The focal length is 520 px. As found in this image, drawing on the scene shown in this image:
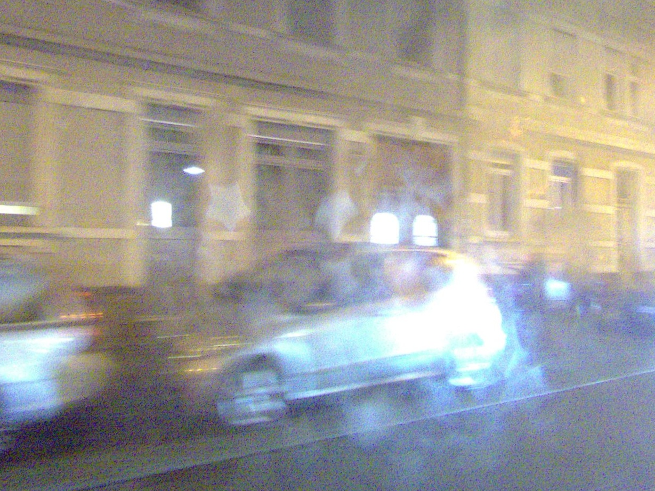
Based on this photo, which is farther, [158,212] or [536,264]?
[536,264]

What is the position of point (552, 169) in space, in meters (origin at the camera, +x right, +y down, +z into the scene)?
(6.07, -2.00, 14.45)

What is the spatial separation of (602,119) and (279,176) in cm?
1040

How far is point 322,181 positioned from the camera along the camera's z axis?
10489 millimetres

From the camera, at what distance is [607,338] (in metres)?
8.90

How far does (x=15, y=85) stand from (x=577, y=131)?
43.7 feet

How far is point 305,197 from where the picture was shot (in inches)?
420

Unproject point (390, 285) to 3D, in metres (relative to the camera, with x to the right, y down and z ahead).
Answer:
(0.63, 0.39, 5.32)

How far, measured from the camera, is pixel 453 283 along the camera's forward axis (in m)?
5.86

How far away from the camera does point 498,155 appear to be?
13218mm

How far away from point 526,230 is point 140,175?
9483 mm

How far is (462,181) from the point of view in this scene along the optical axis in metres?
12.2

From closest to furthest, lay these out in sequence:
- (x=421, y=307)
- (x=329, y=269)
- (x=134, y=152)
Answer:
(x=329, y=269), (x=421, y=307), (x=134, y=152)

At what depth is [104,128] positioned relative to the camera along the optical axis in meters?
8.05

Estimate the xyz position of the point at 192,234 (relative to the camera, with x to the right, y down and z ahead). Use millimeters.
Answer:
(-2365, -191, 9103)

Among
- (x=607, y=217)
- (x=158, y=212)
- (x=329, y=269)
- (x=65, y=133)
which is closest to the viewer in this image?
(x=329, y=269)

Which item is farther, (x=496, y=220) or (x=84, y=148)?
(x=496, y=220)

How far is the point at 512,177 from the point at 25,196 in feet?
35.8

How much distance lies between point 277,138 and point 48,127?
396 cm

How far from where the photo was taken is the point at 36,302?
3888 mm

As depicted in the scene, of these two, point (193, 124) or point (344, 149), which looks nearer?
point (193, 124)

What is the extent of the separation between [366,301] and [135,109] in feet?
17.6

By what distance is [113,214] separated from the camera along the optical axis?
26.7 ft
